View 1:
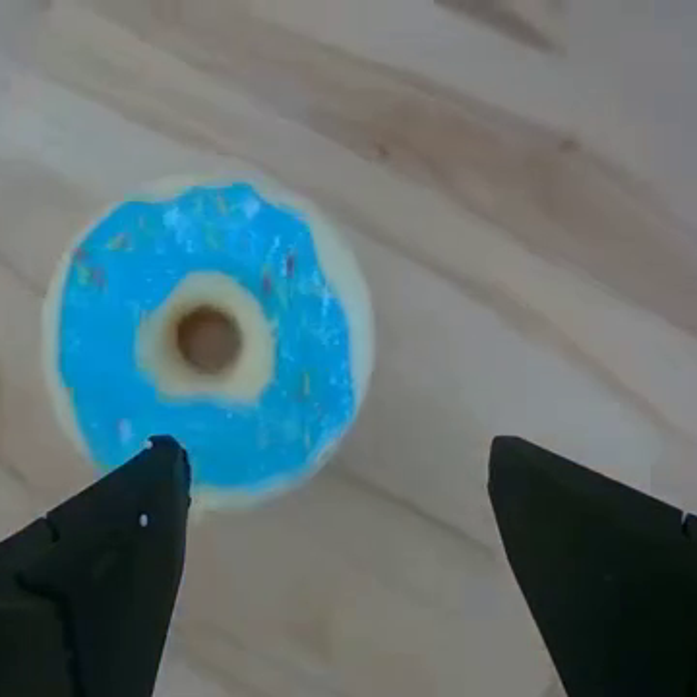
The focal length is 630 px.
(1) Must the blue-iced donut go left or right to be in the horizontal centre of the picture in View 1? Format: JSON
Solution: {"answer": "right"}
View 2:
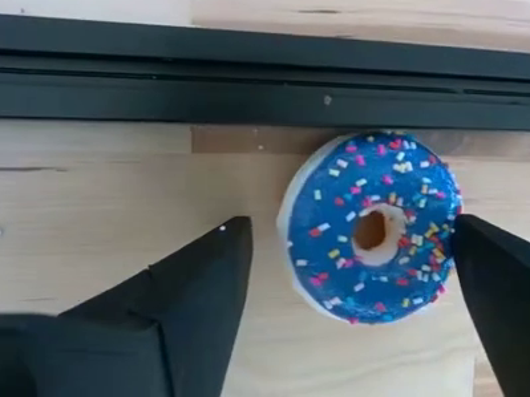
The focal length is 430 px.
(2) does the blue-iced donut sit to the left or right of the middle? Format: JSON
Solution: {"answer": "right"}
